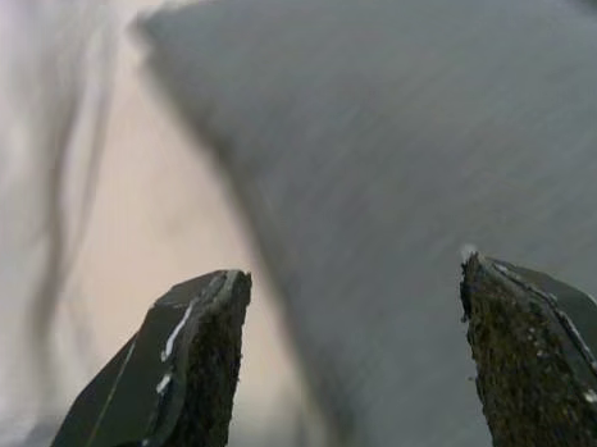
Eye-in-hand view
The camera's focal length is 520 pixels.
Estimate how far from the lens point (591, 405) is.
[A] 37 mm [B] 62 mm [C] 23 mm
B
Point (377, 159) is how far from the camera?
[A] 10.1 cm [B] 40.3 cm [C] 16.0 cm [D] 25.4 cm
D
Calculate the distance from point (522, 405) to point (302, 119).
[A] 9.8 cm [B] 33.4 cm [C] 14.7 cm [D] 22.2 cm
D
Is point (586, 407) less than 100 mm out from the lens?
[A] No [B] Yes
B
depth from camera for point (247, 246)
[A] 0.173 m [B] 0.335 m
B
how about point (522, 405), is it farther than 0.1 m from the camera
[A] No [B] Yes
A
